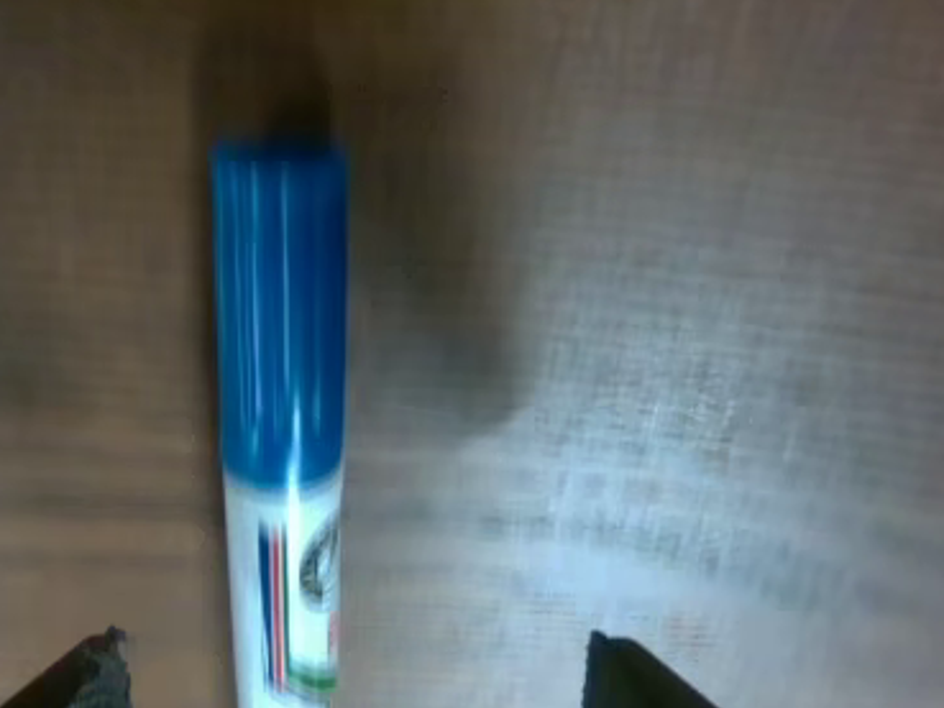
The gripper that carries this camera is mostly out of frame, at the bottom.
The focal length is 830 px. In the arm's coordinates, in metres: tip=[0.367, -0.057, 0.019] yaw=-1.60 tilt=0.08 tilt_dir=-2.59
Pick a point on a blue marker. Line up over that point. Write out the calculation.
Blue marker: at (277, 180)
Spot straight below the gripper: (354, 510)
Gap right in the image ~ -0.009 m
Gap up in the image ~ 0.054 m
Image right, in the arm's axes = (cos(yaw), sin(yaw)) = (cos(-1.60), sin(-1.60)) = (-0.029, -1.000)
Image up, in the arm's axes = (-sin(yaw), cos(yaw)) = (1.000, -0.029)
Move = gap right * image right + gap up * image up = -0.009 * (-0.029, -1.000) + 0.054 * (1.000, -0.029) = (0.054, 0.007) m
New position = tip + move = (0.367, -0.057) + (0.054, 0.007) = (0.421, -0.050) m
Distance to move = sqrt(0.054**2 + 0.007**2) = 0.054 m
Already lined up (within 0.02 m)? 0.054 >= 0.02, so no
